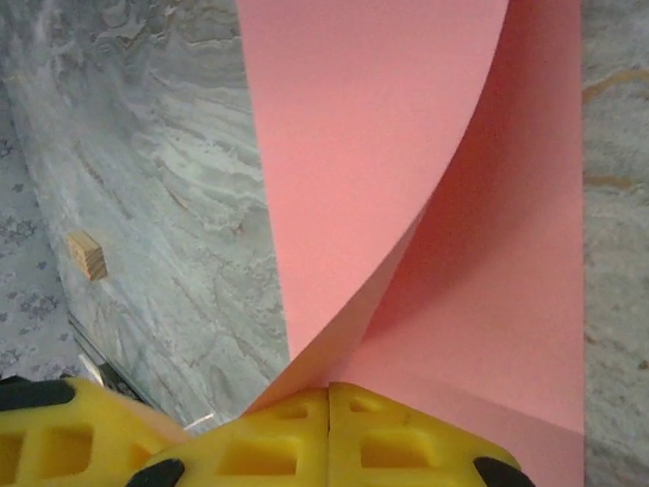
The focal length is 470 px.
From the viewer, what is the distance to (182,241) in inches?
9.47

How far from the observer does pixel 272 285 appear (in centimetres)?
17.9

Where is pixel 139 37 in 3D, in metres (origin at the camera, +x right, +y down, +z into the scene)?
(-0.085, -0.095, 0.211)

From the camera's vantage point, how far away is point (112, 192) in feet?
1.053

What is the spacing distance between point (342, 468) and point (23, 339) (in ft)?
2.466

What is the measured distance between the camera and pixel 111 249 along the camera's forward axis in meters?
0.372

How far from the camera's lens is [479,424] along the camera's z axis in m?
0.116

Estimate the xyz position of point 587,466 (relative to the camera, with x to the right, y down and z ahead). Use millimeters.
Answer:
(54, 46, 96)

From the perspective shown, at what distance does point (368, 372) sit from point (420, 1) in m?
0.101

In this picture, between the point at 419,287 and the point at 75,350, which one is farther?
the point at 75,350

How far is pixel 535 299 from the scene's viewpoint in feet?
0.308

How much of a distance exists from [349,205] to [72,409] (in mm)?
83

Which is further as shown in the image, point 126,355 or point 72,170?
point 126,355

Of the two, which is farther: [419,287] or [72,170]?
[72,170]

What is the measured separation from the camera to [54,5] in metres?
0.306

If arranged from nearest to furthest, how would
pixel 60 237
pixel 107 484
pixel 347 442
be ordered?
pixel 347 442
pixel 107 484
pixel 60 237

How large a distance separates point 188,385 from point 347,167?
23.2 centimetres

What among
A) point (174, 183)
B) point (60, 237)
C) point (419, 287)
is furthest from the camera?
point (60, 237)

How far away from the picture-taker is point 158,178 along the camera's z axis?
0.797 ft

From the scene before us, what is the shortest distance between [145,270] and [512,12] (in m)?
0.280

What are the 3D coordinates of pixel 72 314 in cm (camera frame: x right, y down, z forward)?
(-36.4, 10.3, 66.9)

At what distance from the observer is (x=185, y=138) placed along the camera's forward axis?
8.03 inches

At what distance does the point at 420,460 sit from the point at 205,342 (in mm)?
203
